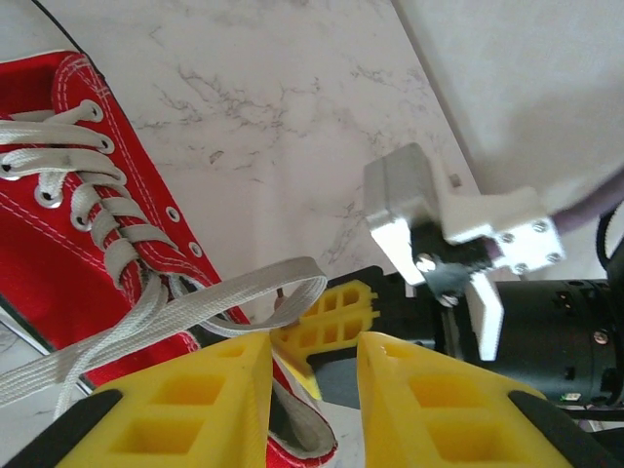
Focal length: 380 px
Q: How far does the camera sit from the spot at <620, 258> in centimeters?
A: 14.1 centimeters
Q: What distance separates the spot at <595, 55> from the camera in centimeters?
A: 47.8 centimeters
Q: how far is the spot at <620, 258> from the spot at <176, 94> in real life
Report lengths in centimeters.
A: 24.6 centimeters
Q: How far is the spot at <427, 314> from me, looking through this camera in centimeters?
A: 16.8 centimeters
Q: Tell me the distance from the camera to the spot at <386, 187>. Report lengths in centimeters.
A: 13.3 centimeters
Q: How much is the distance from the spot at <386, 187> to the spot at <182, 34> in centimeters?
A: 21.0 centimeters
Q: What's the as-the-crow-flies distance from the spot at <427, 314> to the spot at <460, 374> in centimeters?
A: 10.0 centimeters
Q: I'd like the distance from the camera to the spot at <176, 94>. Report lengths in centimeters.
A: 24.3 centimeters
